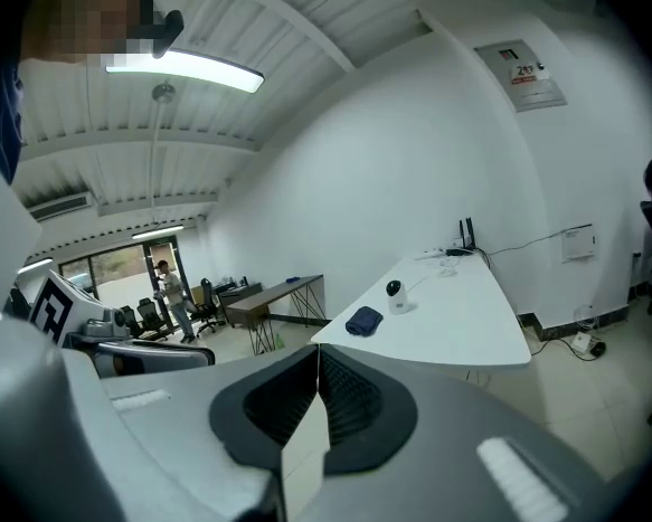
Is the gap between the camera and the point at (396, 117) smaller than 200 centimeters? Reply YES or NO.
YES
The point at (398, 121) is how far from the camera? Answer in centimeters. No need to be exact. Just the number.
107
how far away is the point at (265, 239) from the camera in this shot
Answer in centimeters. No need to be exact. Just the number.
236
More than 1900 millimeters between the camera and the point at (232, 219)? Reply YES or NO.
YES
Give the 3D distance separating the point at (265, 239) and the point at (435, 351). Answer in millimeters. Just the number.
2394
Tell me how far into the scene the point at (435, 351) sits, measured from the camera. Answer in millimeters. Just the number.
301
